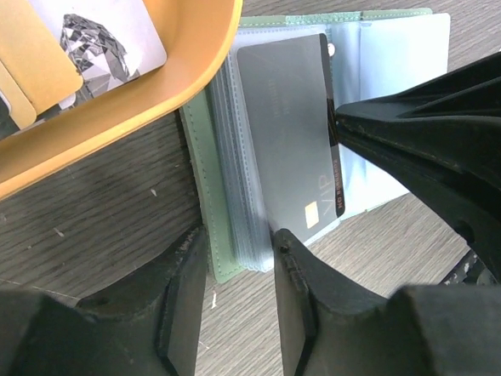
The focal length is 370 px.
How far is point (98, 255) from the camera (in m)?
0.129
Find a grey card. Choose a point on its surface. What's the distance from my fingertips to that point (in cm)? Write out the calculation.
Where the fingertips would meet: pixel (238, 234), depth ≈ 14.9 cm
Grey card: pixel (281, 65), depth ≈ 14.1 cm
Forward = object depth - fingertip depth = 14.1 - 14.9 = -0.8 cm
Right of the fingertips ≈ 1.6 cm
Down from the fingertips ≈ -6.6 cm
Distance = √(forward² + right² + down²) = √((-0.8)² + 1.6² + (-6.6)²) = 6.8 cm
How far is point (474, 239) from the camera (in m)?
0.118
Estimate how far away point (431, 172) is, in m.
0.130
